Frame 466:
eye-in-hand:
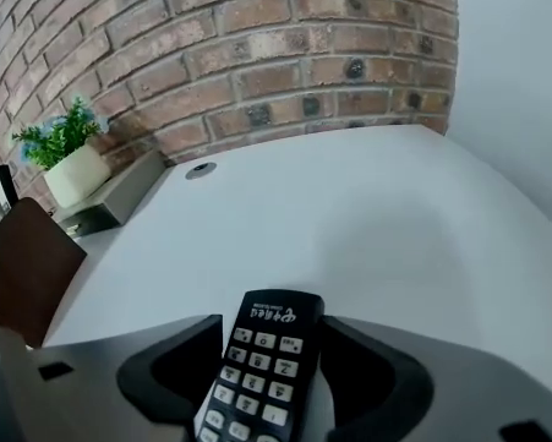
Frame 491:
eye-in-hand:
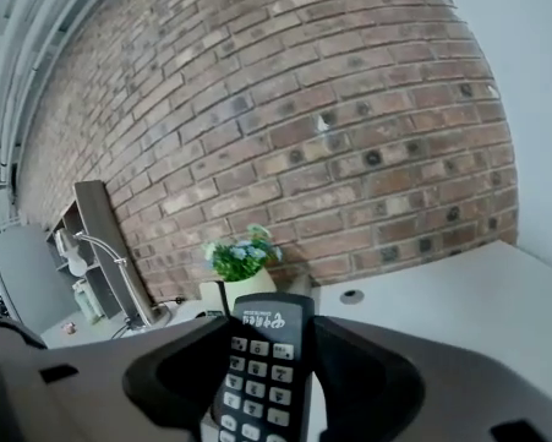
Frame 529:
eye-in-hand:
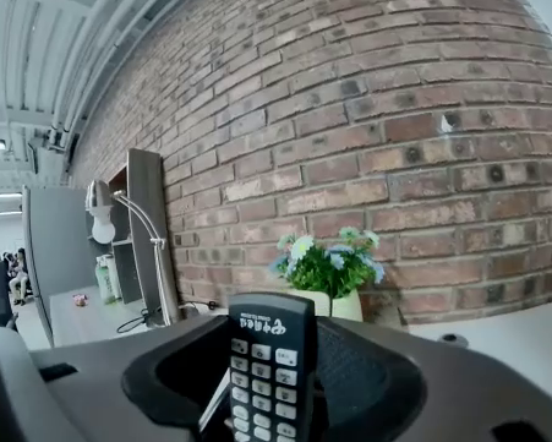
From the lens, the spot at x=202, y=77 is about 21.6 in away.
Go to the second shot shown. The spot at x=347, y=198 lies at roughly 16.8 in from the camera.
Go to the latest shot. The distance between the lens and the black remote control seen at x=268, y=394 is 3.1 in.
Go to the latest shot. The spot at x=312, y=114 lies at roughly 15.3 in from the camera.
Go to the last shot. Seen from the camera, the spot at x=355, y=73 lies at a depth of 13.3 in.
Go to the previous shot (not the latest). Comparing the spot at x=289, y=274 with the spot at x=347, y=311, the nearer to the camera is the spot at x=347, y=311.
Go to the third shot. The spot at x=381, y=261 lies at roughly 13.5 in from the camera.
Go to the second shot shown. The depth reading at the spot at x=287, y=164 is 17.4 in.
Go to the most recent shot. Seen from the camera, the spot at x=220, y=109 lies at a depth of 20.1 in.
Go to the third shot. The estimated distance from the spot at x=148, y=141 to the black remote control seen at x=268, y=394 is 38.5 in.
